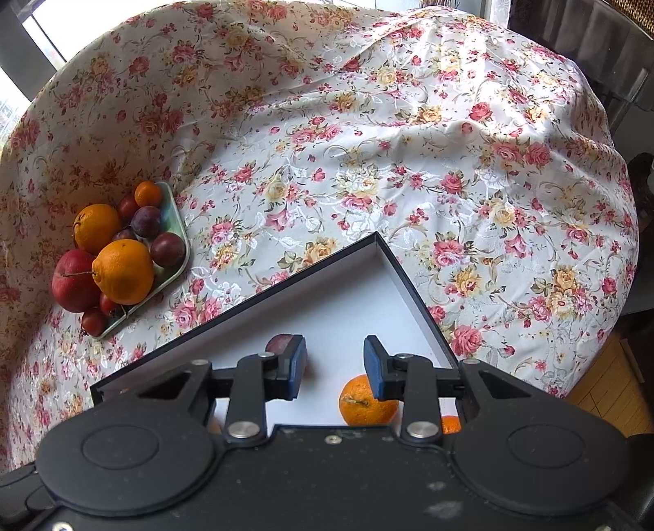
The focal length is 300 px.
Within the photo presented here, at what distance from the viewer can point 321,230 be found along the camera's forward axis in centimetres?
28.8

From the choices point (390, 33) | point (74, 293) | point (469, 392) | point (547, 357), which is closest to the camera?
point (469, 392)

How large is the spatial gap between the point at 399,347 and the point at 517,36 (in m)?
0.469

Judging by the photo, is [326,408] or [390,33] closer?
[326,408]

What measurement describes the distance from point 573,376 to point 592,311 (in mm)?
68

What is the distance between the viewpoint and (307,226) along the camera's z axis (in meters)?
0.292

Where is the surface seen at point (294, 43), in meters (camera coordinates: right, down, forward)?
(-0.060, -0.330, 0.355)

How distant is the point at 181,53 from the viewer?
0.265 m

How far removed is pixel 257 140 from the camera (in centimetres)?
35.5

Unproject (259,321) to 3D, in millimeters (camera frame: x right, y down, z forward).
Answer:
(-68, 47, 262)

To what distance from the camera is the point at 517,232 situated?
25.8 centimetres

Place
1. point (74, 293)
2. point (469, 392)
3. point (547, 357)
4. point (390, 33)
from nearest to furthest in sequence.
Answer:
point (469, 392), point (547, 357), point (74, 293), point (390, 33)

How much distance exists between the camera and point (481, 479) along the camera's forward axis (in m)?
0.039

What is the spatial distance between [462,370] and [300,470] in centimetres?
5.8

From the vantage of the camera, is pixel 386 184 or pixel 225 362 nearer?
pixel 225 362

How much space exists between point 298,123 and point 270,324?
0.249m

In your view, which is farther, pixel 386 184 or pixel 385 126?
pixel 385 126

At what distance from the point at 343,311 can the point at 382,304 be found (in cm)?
3.4

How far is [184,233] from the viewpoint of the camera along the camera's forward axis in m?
0.309

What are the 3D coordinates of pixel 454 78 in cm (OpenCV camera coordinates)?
(14.3, -22.8, 29.3)

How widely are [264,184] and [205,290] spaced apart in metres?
0.130

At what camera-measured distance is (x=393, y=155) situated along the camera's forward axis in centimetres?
29.5

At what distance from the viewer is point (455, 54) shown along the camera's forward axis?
29.7cm
